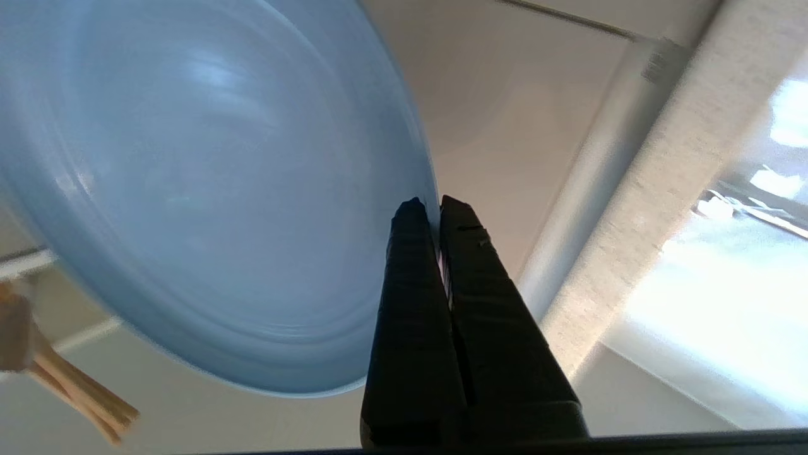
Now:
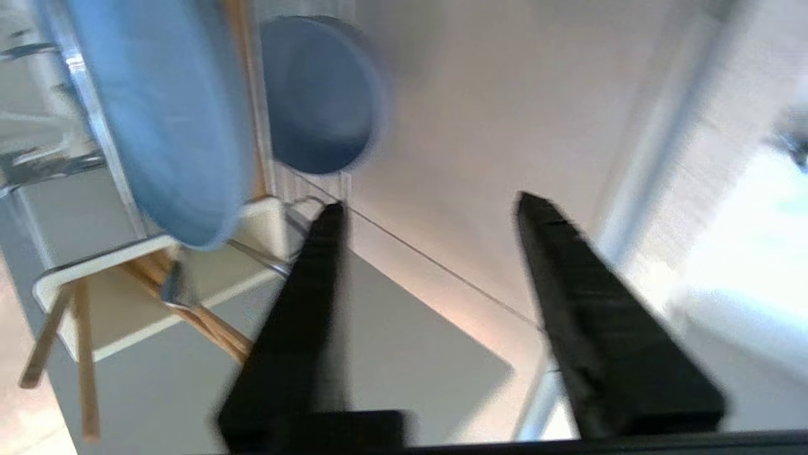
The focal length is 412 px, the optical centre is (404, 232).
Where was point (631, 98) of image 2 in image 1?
[574, 153]
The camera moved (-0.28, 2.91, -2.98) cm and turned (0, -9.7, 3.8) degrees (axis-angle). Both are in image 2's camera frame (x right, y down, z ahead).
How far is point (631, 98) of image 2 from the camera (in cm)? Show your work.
In image 1: (574, 153)
Lens distortion: small
Corrected for the turn = (574, 153) rotated by (0, 9.7, -3.8) degrees = (656, 131)
Shift in y = 131 - 98 = 33 px
Pixels from centre = 131 - 232 = -101 px
Depth = (focal length × move down - pixels from centre × move ahead) / shift = (412 × 2.91 - (-101) × (-2.98)) / 33 = (1198.92 - 300.98) / 33 = 897.94 / 33 = 27.2 cm
